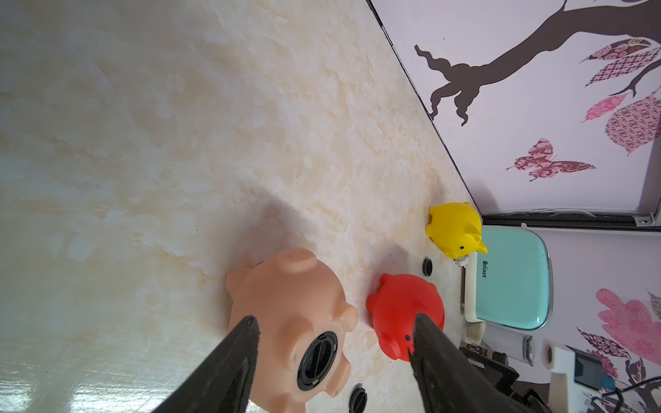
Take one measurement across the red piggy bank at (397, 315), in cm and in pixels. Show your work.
True size ≈ 11.2 cm
Edge pixels: (377, 336), (431, 283)
Size in pixels = sqrt((431 - 377)^2 + (336 - 283)^2) = 76 px
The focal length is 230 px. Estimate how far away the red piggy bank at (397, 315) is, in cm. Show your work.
Distance from the camera = focal length * true size / size in pixels = 230 * 11.2 / 76 = 33.9 cm
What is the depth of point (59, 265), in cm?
15.5
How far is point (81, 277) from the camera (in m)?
0.16
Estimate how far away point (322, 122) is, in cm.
32.5
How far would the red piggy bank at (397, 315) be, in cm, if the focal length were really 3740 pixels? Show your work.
Distance from the camera = focal length * true size / size in pixels = 3740 * 11.2 / 76 = 551.2 cm
